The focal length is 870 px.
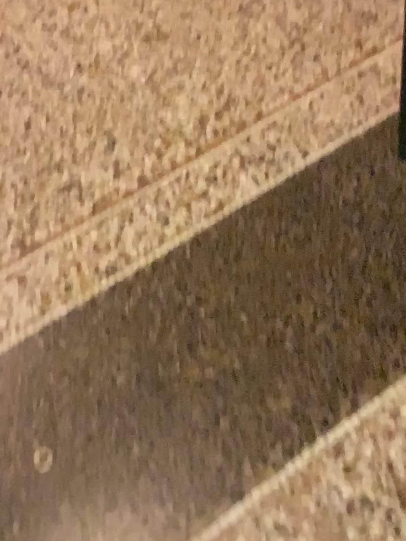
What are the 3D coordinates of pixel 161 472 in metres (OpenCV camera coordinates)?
(-0.07, 0.32, 1.43)

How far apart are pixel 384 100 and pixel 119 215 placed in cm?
69

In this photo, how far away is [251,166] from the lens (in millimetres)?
1912

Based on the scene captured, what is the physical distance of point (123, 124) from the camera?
2.07 meters

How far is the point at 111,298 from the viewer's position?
1696 mm

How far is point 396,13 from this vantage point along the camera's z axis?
90.0 inches

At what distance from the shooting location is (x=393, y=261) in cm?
168

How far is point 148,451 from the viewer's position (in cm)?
146

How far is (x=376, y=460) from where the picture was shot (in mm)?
1404

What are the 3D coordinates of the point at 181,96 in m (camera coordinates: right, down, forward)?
(-0.05, -0.43, 2.12)

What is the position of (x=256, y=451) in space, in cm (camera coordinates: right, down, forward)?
(8, 29, 143)

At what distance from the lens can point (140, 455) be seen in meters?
1.45

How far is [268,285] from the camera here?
5.48 feet
